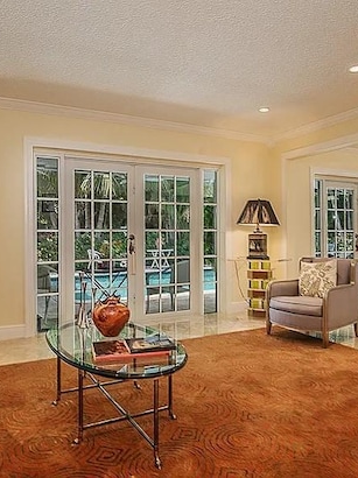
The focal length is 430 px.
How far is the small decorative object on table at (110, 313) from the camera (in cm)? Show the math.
Edges: (111, 295), (110, 337)
Actual size ≈ 26.3 cm
Apparent size = √((111 − 110)² + (337 − 295)²) = 42 px
Depth = focal length × actual size ÷ apparent size = 430 × 26.3 ÷ 42 = 269.3 cm
